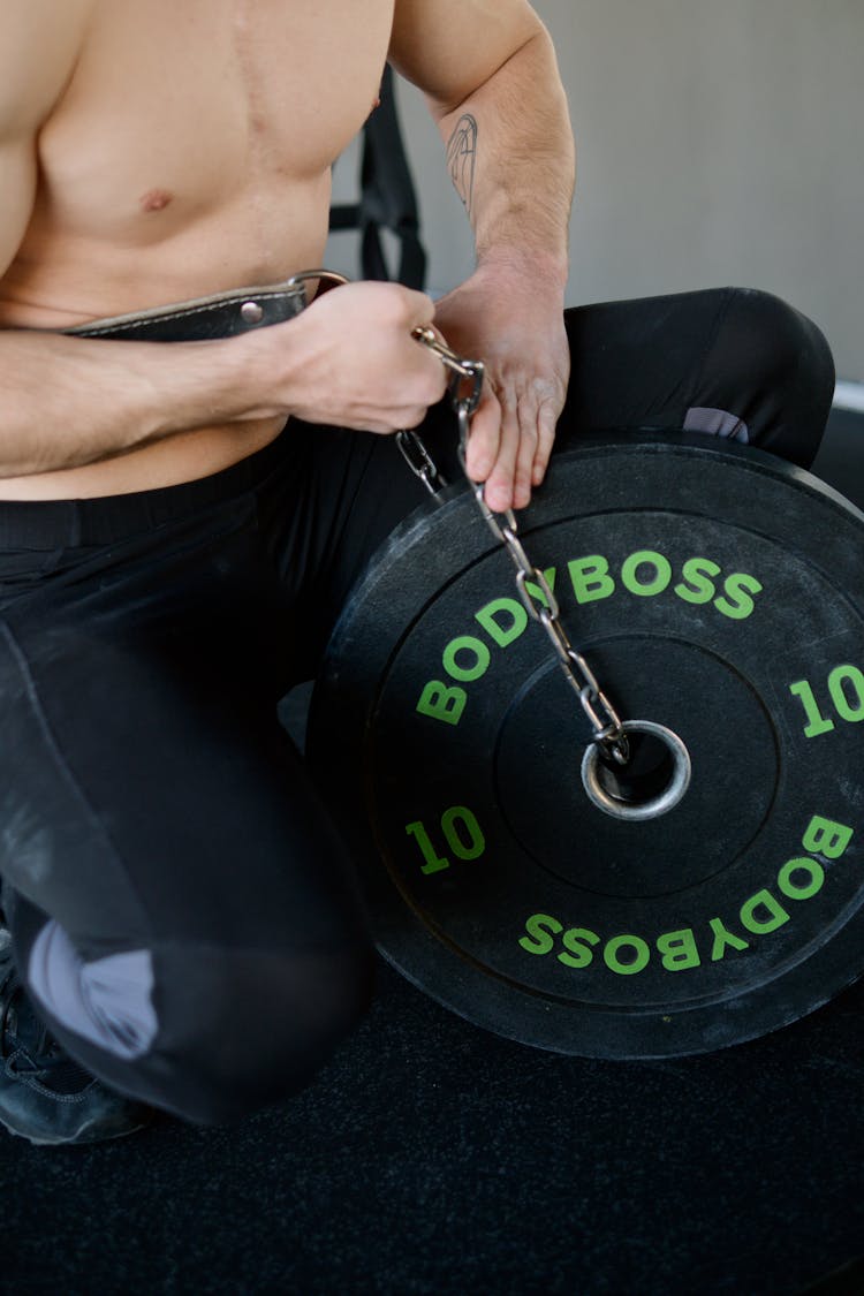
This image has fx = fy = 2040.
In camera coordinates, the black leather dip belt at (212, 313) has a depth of 1.51 m.
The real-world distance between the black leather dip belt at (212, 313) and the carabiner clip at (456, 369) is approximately 0.19 m.
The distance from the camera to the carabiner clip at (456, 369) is 1.49 m.
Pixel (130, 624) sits 1.52 m from the camera.
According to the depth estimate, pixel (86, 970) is 1.44 m from the camera.
